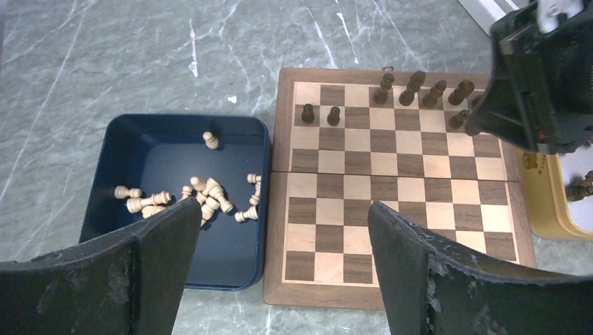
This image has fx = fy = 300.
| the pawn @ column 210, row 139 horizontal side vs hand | left |
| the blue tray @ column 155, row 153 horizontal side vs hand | left |
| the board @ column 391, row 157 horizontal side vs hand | right |
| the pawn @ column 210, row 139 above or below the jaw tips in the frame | above |
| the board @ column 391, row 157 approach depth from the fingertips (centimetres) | 15.6 |
